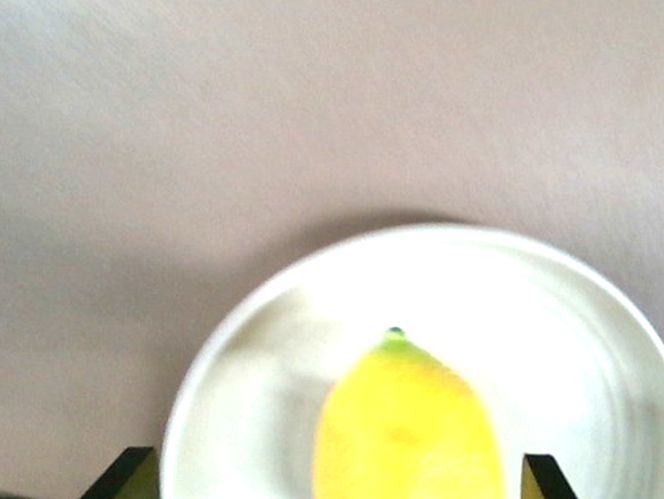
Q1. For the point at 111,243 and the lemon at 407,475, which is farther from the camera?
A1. The farther one is the point at 111,243.

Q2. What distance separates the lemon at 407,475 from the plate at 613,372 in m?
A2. Close to 0.097 m.

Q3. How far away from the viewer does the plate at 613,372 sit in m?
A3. About 0.225 m from the camera.

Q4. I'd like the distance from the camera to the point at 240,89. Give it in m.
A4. Approximately 0.223 m.

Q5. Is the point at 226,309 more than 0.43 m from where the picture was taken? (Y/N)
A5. N

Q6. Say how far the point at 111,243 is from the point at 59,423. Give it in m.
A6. 0.075 m or so.

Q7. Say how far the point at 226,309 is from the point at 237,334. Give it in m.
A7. Somewhere around 0.021 m.

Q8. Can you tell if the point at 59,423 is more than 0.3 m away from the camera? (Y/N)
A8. N

